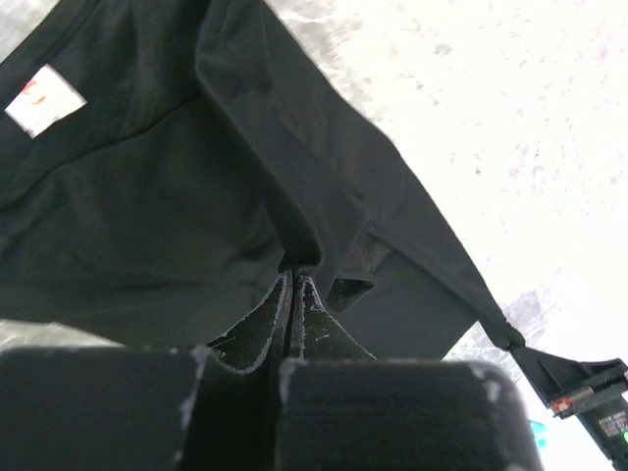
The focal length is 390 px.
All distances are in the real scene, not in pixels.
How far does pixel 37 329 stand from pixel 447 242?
382 millimetres

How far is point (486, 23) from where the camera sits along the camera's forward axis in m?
0.331

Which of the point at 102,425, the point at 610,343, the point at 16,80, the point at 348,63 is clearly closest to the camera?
the point at 102,425

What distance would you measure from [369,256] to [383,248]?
16 mm

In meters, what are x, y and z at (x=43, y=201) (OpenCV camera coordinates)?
(-0.154, -0.021, 0.218)

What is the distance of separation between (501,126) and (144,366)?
1.471 feet

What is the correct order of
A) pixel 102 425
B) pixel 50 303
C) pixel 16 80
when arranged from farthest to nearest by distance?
pixel 50 303 > pixel 16 80 > pixel 102 425

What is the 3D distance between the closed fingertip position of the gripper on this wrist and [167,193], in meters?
0.147

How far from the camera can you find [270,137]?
0.880 feet

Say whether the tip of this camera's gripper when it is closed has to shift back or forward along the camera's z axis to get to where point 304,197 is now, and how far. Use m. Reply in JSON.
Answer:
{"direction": "forward", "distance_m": 0.137}

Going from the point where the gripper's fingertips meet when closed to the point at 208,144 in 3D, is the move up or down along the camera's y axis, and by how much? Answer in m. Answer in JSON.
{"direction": "up", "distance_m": 0.080}

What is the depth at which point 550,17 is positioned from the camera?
1.204 feet

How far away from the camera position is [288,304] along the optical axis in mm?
111

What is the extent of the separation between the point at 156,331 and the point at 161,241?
0.076 m

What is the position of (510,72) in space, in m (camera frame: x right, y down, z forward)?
(0.195, -0.163, 0.374)

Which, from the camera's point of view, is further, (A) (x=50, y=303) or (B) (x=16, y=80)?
(A) (x=50, y=303)

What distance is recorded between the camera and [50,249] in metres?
0.229

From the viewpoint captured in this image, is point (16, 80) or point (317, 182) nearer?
point (16, 80)

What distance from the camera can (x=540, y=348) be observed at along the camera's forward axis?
0.794m

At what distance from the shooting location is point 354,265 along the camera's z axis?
0.360 meters

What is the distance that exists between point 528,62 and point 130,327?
1.432 feet

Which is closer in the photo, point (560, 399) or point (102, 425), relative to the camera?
point (102, 425)

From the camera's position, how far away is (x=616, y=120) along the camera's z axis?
0.521 m

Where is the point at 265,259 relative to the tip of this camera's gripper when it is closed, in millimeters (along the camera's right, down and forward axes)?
(-33, 0, 167)

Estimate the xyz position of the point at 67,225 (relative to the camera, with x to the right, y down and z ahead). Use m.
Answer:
(-0.148, -0.008, 0.230)

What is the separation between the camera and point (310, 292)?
12.1cm

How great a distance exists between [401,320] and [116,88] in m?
0.379
